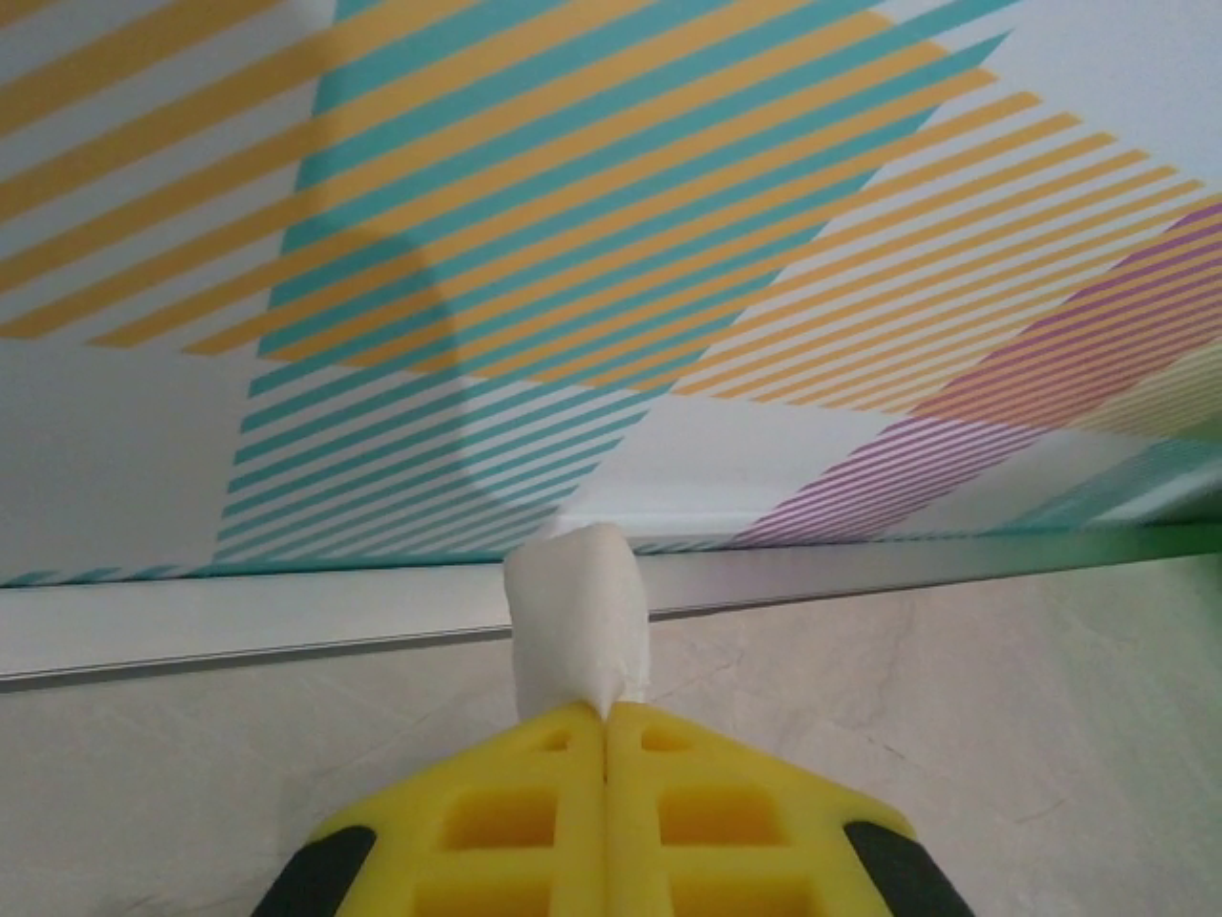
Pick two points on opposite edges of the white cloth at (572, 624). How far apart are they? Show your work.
Physical size ≈ 1.9 cm
Endpoints: (512, 630), (647, 617)
Size in the image = sqrt((647 - 512)^2 + (630 - 617)^2) = 136 px
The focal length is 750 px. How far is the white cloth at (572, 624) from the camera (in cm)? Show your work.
Distance = focal length * physical size / size in the image = 750 * 1.9 / 136 = 10.5 cm
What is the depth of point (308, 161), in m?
0.10
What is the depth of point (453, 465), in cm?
17.6
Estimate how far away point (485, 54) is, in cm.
8.8
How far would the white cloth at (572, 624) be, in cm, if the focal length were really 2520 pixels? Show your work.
Distance = focal length * physical size / size in the image = 2520 * 1.9 / 136 = 35.2 cm
